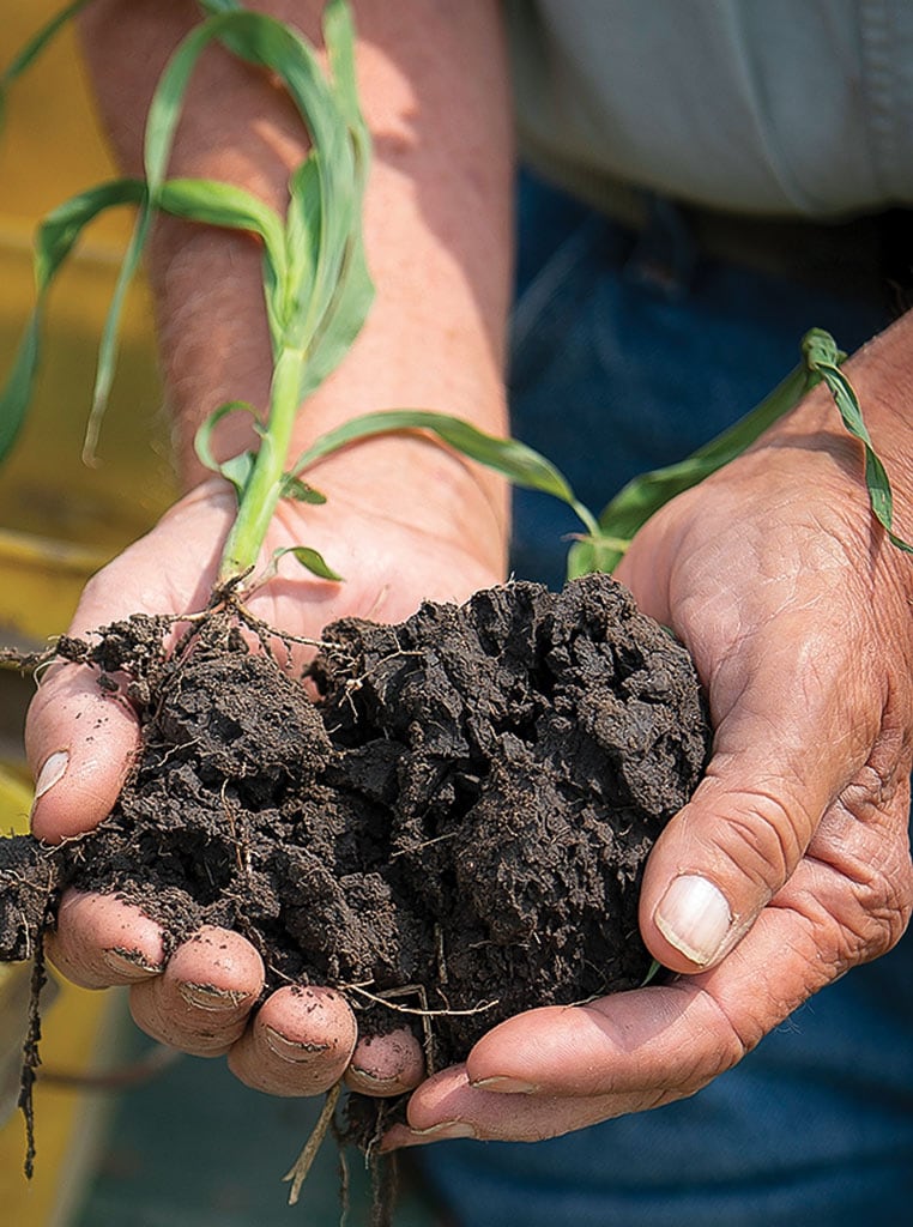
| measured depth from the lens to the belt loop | 71.5 centimetres |
